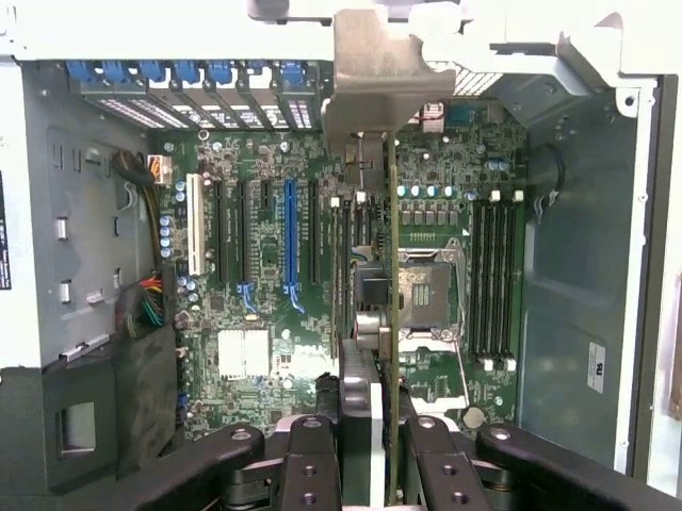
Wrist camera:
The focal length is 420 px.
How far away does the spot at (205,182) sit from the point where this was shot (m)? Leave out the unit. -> 0.353
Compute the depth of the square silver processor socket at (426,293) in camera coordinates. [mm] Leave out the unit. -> 372
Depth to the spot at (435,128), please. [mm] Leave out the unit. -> 332
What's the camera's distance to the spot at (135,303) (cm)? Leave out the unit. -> 31.1
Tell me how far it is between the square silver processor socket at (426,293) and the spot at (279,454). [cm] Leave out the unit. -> 28.8
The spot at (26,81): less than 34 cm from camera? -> yes
